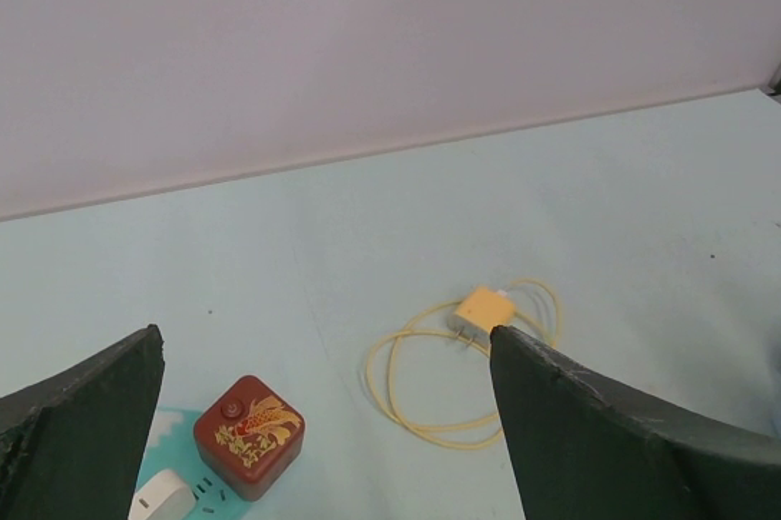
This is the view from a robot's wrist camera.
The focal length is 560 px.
[request] moving the red cube at x=248, y=437 right: does that increase its distance from the gripper? Yes or no?
[reply] No
[request] Tell me: right or left, which direction moves the gripper toward the white plug at x=165, y=499?
[reply] Left
